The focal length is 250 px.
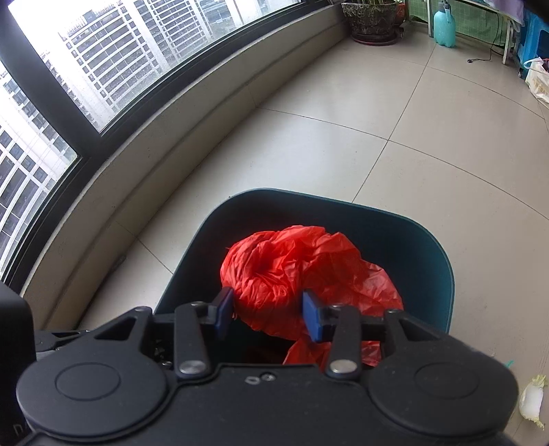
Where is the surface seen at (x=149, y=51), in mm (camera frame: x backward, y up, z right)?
(-506, 501, -331)

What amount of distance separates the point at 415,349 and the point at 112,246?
0.700m

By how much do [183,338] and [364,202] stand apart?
500 mm

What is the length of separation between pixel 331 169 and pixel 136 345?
56.9 centimetres

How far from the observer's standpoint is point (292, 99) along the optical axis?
2.500 ft

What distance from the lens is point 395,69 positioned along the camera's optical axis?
0.746 metres

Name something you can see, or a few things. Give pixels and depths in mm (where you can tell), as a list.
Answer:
- teal bottle (444, 22)
- plant pot (373, 17)
- pale vegetable scrap (531, 399)
- curved beige ledge (164, 144): 600 mm
- crumpled red plastic bag (292, 268): 142 mm

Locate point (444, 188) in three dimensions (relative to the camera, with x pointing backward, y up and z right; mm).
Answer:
(-467, 103, 387)

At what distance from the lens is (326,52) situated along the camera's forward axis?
36.52 inches

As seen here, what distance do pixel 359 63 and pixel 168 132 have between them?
78.9cm

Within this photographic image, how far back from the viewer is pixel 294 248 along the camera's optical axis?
14.8 centimetres

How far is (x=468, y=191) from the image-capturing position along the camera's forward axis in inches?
17.57

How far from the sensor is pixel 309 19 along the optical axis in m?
0.772

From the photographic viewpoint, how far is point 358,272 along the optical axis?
0.157m

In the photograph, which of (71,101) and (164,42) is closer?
(71,101)

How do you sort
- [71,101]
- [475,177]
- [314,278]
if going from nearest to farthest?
[314,278] → [71,101] → [475,177]

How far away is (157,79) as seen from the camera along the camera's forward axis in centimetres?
56.0

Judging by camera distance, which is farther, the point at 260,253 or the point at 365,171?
the point at 365,171
